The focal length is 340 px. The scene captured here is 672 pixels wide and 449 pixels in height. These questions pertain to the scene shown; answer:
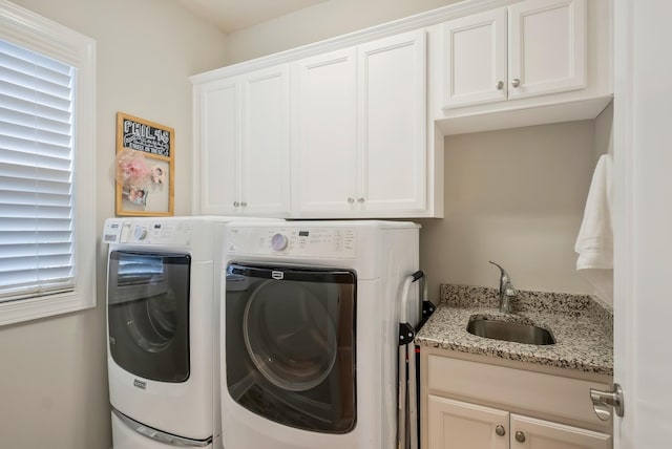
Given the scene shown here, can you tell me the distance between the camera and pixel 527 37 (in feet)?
4.94

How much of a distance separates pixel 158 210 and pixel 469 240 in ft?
6.31

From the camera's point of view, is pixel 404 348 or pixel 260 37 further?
pixel 260 37

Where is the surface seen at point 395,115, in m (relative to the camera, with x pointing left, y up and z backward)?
(-0.31, 0.56, -1.78)

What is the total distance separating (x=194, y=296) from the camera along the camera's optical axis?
150cm

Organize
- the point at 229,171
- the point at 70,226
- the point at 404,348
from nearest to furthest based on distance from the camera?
the point at 404,348
the point at 70,226
the point at 229,171

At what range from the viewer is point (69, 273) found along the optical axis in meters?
1.75

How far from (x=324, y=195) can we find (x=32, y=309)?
4.93 ft

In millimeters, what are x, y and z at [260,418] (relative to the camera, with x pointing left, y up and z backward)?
(303, -782, -1388)

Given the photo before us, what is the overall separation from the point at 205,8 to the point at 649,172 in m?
2.69

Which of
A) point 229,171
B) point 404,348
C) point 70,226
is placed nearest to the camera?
point 404,348

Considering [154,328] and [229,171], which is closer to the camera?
[154,328]

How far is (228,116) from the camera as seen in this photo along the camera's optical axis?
7.50 ft

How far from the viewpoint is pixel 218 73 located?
2303mm

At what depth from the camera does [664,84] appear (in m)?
0.52

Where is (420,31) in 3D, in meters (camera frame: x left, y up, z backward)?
(-0.42, 0.96, -1.71)

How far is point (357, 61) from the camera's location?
1871mm

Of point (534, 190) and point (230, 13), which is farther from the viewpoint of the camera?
point (230, 13)

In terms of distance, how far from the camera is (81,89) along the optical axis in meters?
1.78

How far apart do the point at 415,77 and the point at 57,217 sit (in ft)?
6.26

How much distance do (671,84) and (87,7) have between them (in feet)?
7.98

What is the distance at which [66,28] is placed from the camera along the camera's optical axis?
1.71m

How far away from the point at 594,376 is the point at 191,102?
266 centimetres
